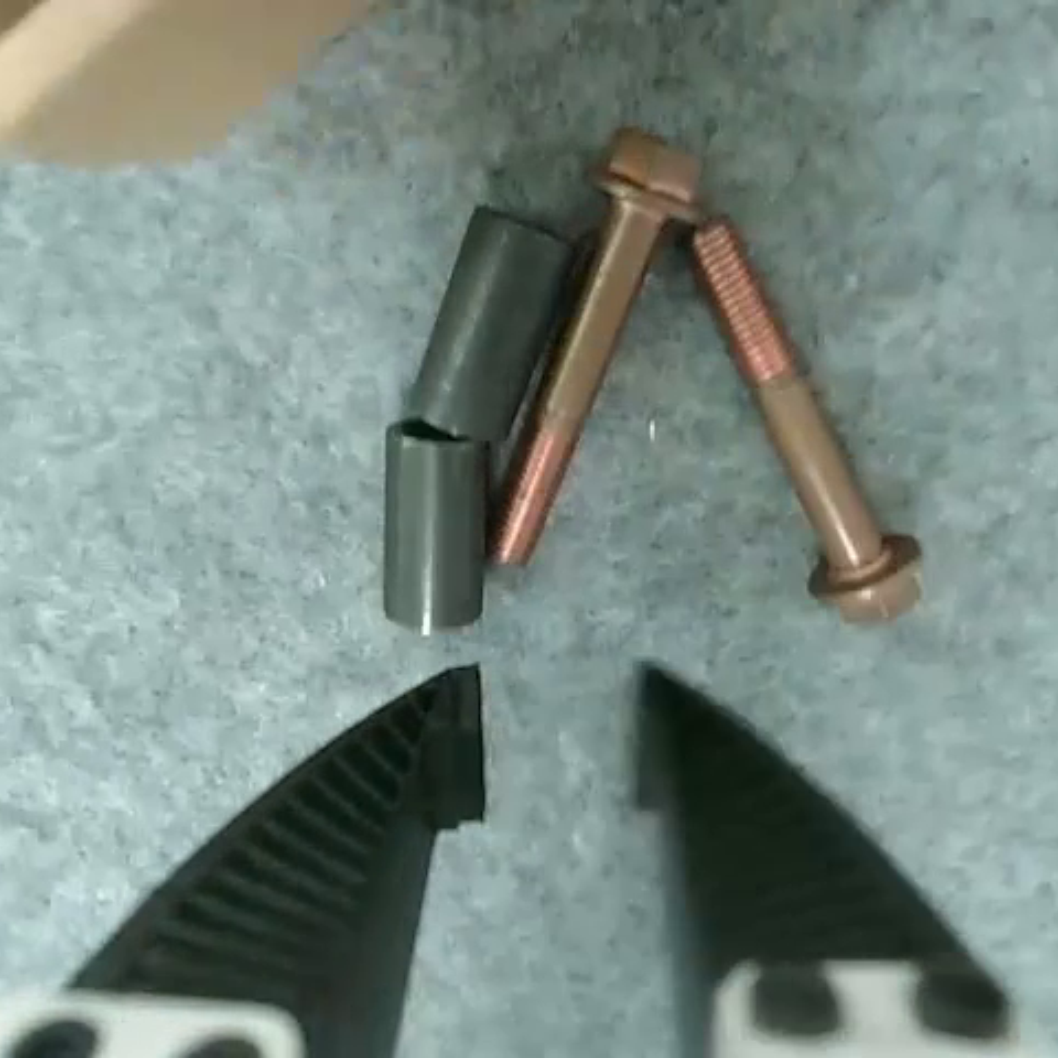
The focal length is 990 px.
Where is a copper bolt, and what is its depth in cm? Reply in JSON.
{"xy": [649, 181], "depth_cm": 14.9}
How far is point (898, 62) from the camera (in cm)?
15.9
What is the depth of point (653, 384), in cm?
17.6
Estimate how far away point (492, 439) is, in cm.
16.3
